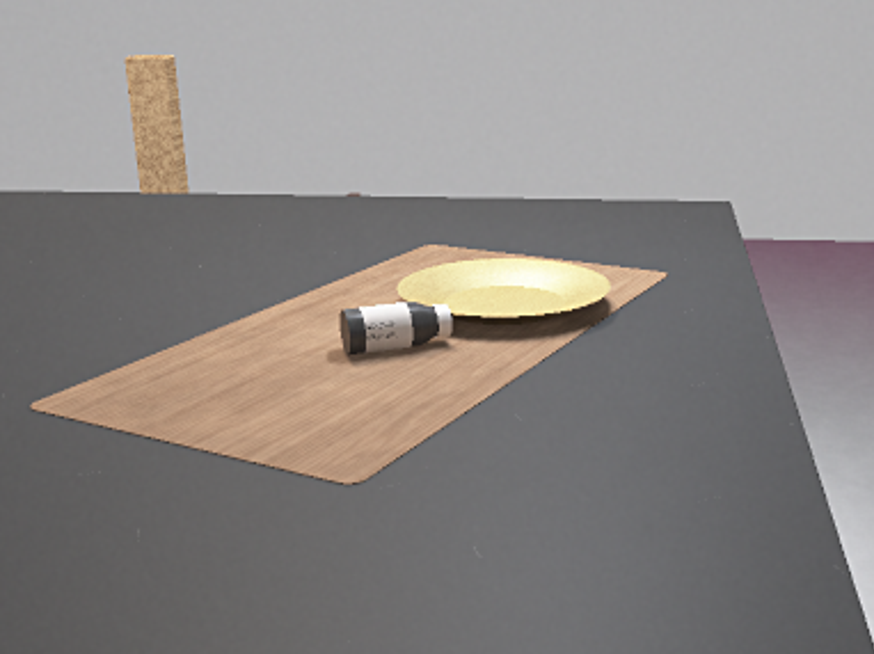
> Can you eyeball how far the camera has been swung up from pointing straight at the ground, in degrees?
Around 72°.
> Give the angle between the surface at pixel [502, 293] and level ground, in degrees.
Around 1°.
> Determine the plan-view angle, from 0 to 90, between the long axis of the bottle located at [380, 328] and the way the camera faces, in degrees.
Around 74°.
